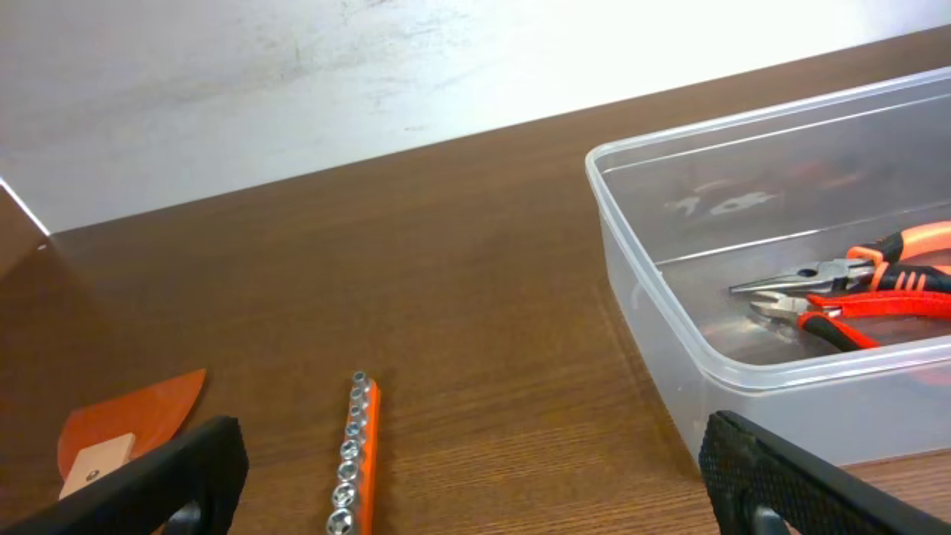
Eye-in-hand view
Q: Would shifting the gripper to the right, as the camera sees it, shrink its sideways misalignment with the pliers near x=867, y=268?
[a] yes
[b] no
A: [a]
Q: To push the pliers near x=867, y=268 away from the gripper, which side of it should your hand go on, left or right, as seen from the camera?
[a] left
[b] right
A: [a]
